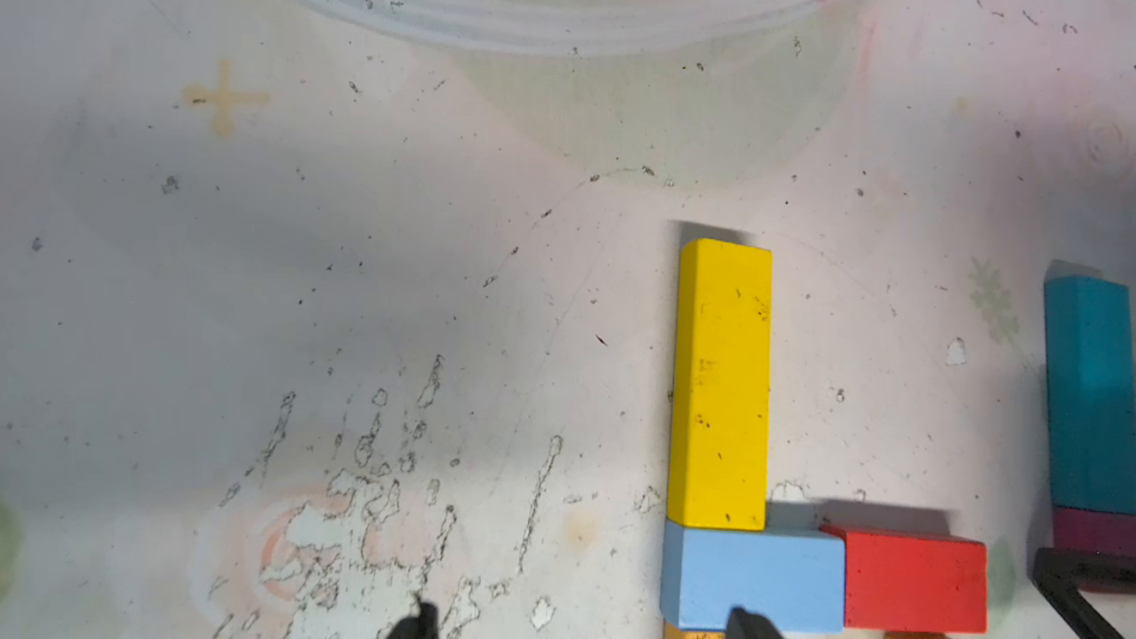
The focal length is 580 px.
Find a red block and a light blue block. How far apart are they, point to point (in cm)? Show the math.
Red block: at (915, 587), depth: about 20.1 cm
Light blue block: at (772, 572), depth: about 18.8 cm
Difference in the image plane: about 5.6 cm
Depth difference = 20.1 - 18.8 = 1.3 cm
Distance = sqrt(difference in the image plane^2 + depth difference^2) = sqrt(5.6^2 + 1.3^2) = 5.7 cm
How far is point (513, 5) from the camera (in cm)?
20.9
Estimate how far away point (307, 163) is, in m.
0.184
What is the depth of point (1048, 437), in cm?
24.4
